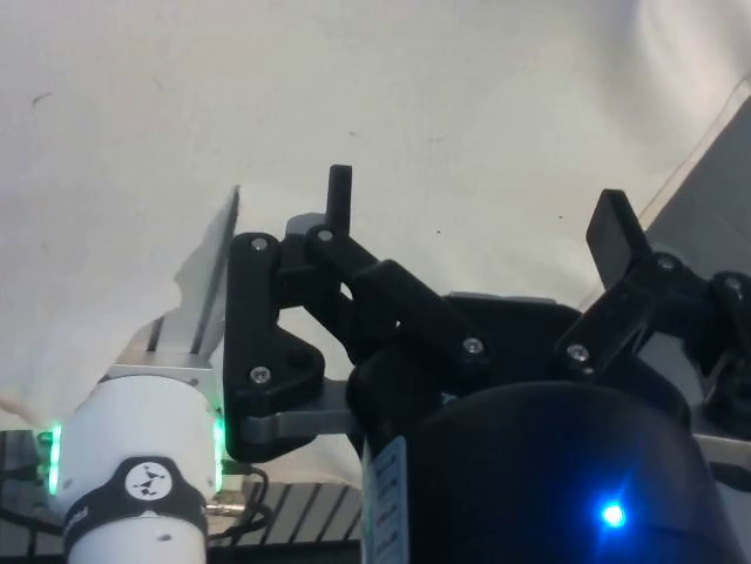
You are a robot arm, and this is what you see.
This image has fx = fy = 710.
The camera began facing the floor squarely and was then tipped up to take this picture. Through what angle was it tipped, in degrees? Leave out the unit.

44

